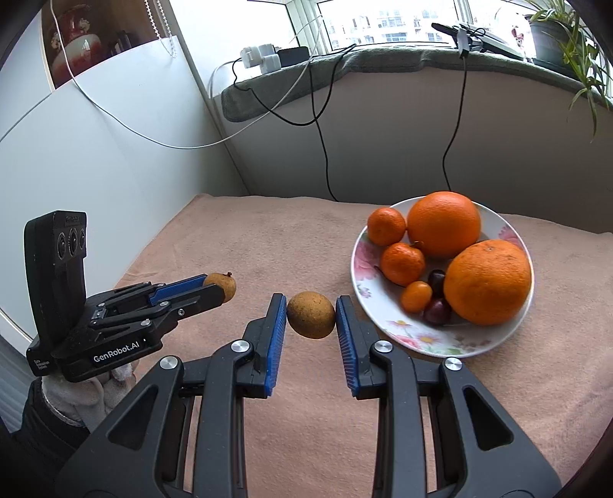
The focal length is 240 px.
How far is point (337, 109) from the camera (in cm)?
35.5
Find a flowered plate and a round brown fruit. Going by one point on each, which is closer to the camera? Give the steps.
Flowered plate: pixel (460, 339), depth: about 13.7 cm
Round brown fruit: pixel (311, 315), depth: about 11.6 cm
Comparison: 11.6 < 13.7
Closer: round brown fruit
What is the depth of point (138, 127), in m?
0.325
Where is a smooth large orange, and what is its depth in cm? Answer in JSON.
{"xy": [443, 222], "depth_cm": 17.7}
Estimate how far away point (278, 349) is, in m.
0.087
